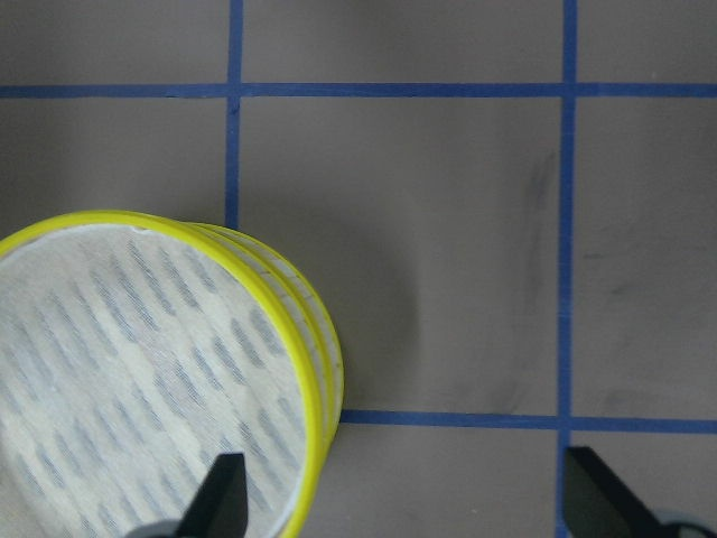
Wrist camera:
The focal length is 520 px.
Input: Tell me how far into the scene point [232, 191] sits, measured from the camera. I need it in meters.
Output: 0.38 meters.
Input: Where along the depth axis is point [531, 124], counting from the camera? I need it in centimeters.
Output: 37 centimeters.
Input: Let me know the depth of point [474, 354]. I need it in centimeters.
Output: 38 centimeters.
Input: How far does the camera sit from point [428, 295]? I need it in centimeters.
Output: 38 centimeters.
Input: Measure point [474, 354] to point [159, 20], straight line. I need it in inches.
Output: 13 inches.
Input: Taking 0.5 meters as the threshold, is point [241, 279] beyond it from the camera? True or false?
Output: False.
